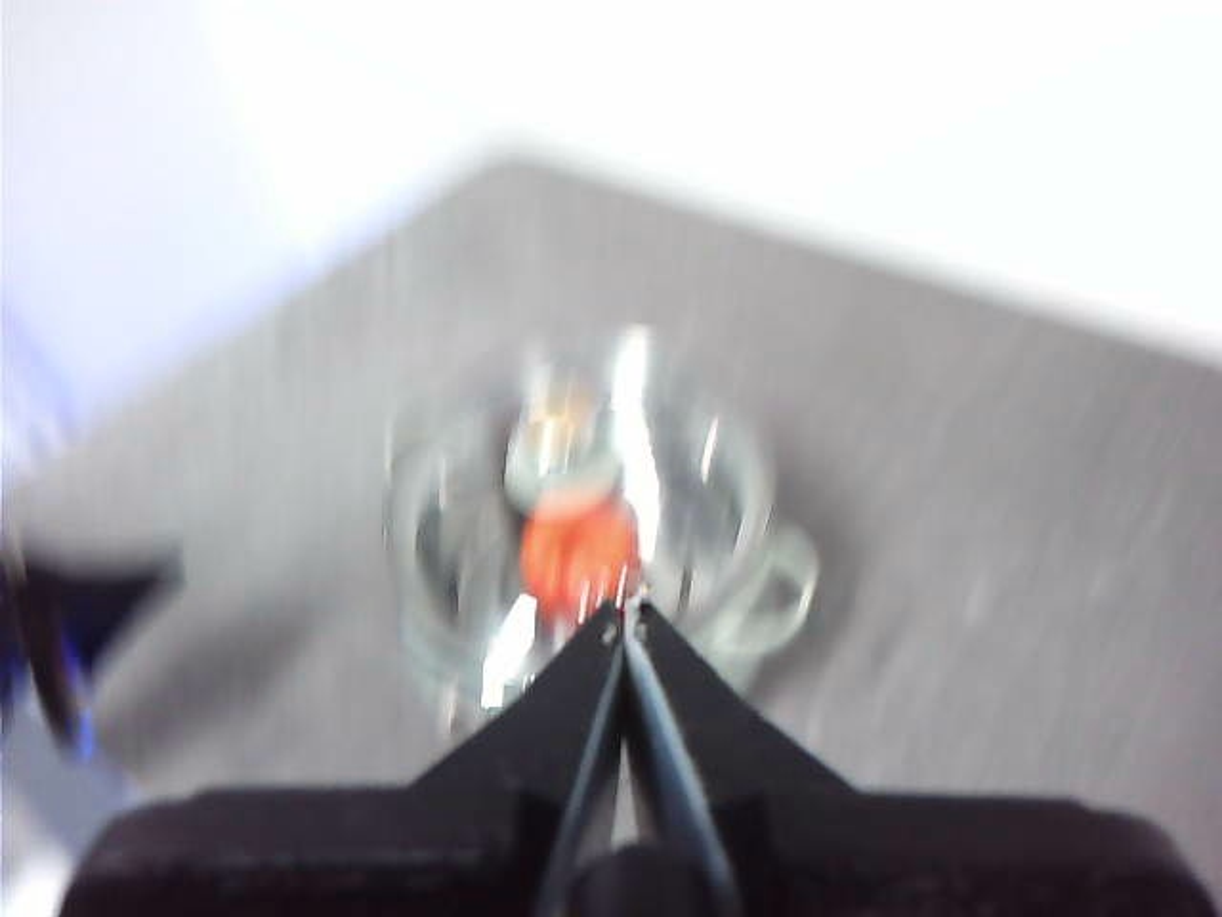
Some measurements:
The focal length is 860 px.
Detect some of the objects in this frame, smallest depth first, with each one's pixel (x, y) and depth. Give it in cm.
red ball: [571, 564]; 53.3 cm
clear glass bowl: [466, 469]; 59.4 cm

